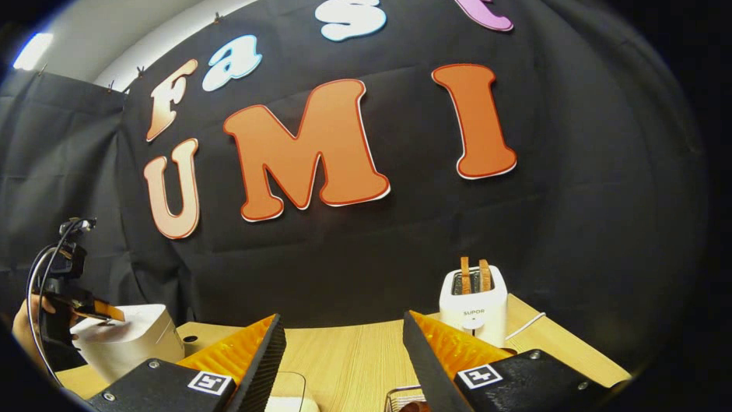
Input: Please report the distance between the lens and the point at column 298, row 358. (Unit: inches) Leave out the unit.
Output: 17.8
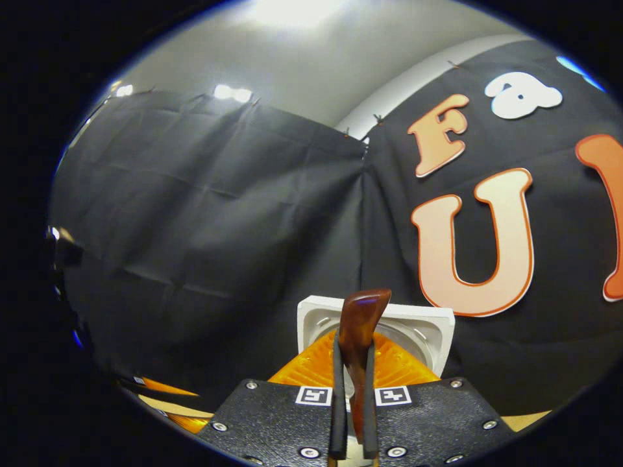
Input: Please report the distance between the lens and the point at column 311, row 165. (Unit: inches) Leave out the unit.
Output: 28.3
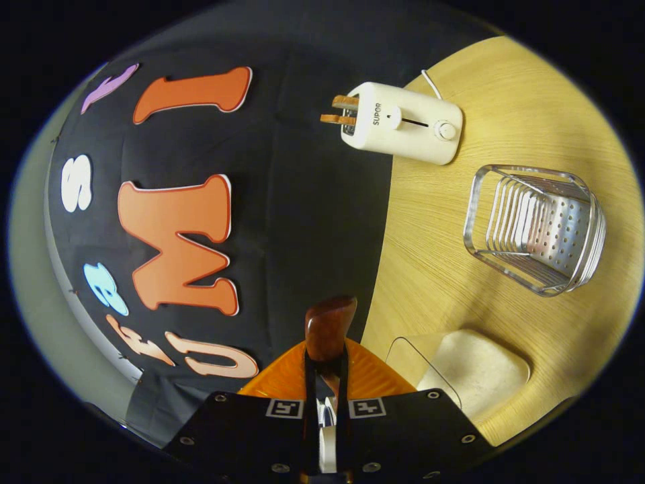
Input: Please report the distance between the lens and the point at column 312, row 117. (Unit: inches) Leave out the unit.
Output: 15.8
